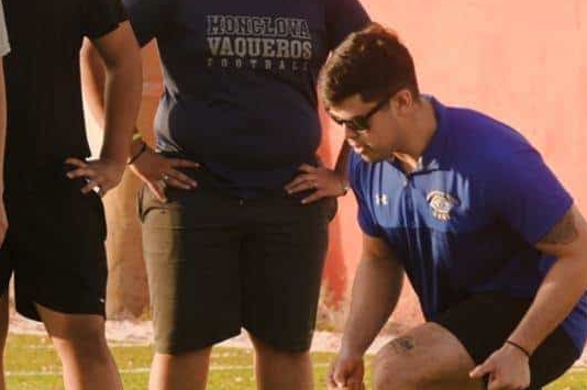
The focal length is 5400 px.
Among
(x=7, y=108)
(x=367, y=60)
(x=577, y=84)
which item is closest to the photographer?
(x=367, y=60)

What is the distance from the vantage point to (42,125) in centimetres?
1751

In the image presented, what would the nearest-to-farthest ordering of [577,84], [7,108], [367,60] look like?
[367,60] < [7,108] < [577,84]

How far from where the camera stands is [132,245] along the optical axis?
32.1 m

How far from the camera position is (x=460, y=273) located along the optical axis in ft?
48.7

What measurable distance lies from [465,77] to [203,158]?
1166cm

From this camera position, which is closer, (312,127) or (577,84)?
(312,127)

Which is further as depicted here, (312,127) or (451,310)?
(312,127)

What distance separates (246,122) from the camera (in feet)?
60.7

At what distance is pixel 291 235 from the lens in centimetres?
1870

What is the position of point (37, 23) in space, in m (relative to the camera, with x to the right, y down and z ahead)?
(-0.83, -0.56, 17.51)

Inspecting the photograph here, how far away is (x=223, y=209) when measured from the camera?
60.9 ft

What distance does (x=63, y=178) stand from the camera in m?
17.6

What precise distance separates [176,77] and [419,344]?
443 cm

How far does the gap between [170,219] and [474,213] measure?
14.1ft

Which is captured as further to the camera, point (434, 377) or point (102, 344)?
point (102, 344)

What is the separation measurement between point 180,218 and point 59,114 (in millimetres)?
1131

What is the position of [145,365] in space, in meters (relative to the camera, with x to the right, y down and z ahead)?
(-0.75, 0.87, 27.49)

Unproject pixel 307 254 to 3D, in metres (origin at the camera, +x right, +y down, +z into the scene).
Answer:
(0.05, 0.21, 18.80)

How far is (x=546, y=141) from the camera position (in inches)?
1178

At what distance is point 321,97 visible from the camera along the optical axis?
1433 centimetres

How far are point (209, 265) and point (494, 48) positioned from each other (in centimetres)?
1157

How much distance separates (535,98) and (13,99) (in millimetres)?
12586
